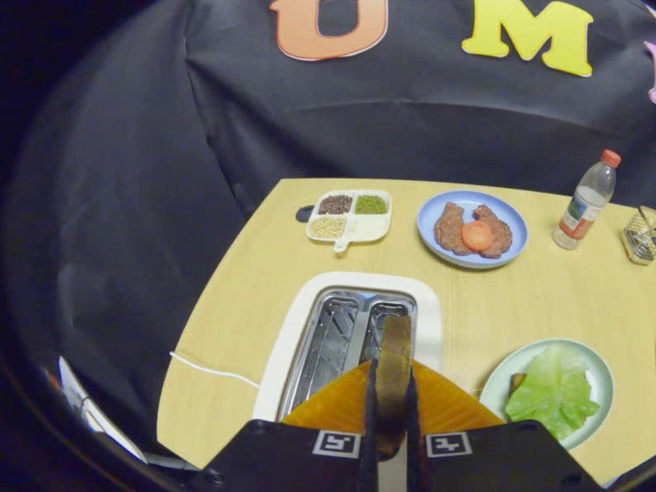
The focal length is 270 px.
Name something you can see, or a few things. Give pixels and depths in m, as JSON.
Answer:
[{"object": "blue plate", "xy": [513, 223], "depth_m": 0.425}, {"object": "white toaster", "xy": [290, 334], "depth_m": 0.196}, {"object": "pale green plate", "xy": [599, 371], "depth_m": 0.167}, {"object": "leafy greens", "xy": [554, 392], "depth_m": 0.182}, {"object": "worktop", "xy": [521, 301], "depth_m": 0.325}, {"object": "bottle", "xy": [587, 201], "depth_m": 0.276}]

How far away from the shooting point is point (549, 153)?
0.50 m

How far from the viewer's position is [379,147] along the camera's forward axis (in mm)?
681

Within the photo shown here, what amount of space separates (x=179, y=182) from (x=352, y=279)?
2.239 ft

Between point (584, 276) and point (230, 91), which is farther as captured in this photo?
point (230, 91)

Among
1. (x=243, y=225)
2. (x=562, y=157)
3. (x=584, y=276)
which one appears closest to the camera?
(x=584, y=276)

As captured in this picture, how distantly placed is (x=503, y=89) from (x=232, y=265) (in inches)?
31.08

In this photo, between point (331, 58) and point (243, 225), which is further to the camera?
point (243, 225)

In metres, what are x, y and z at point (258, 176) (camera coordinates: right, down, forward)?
(-0.246, -0.261, 0.844)

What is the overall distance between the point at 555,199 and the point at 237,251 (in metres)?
0.78

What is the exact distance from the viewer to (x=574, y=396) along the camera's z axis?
6.39 inches

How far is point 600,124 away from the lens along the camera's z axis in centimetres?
34.5

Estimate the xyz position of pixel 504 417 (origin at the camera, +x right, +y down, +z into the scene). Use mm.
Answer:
(191, 244, 198)

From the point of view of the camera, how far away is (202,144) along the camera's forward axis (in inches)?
26.97

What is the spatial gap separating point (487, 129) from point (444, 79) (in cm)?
19.6

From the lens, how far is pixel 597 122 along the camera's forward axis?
0.34 meters

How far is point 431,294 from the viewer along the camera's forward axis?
0.655 feet

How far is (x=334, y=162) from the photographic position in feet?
2.46
